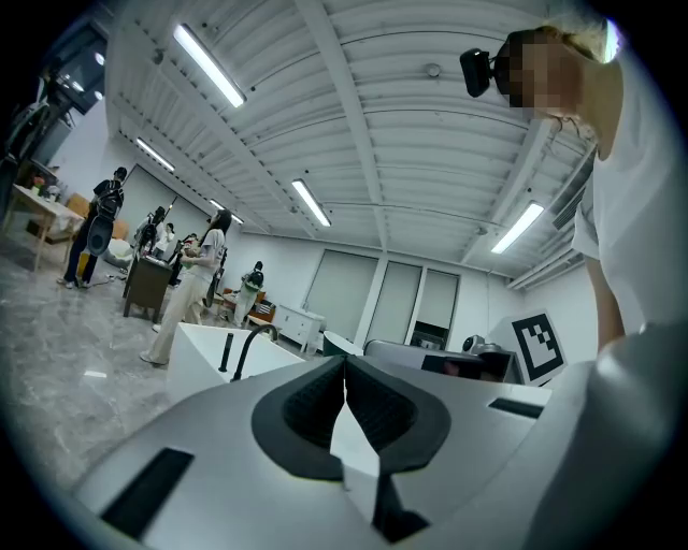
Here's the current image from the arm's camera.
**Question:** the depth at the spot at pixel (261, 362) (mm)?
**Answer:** Roughly 920 millimeters

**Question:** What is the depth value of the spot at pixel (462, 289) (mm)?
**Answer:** Roughly 2947 millimeters

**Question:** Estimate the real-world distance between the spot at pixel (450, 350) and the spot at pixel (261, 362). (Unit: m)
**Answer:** Roughly 3.284 meters

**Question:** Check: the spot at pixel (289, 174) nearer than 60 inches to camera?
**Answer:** No

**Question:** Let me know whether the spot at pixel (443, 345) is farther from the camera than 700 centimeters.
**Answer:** No

